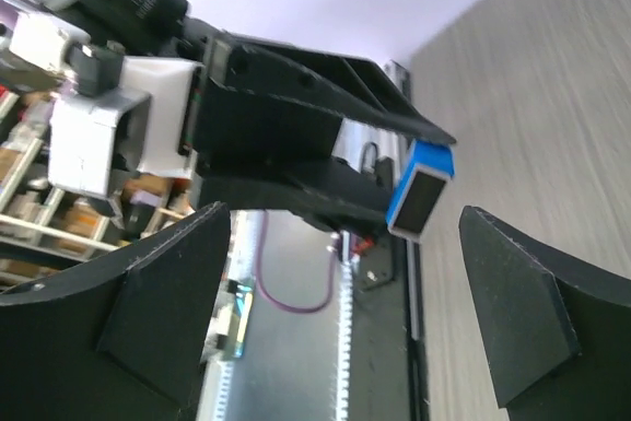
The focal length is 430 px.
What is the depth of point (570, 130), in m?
0.43
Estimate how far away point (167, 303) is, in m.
0.10
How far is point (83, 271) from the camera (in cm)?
8.3
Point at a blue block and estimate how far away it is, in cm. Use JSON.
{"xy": [429, 172], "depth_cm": 20.0}
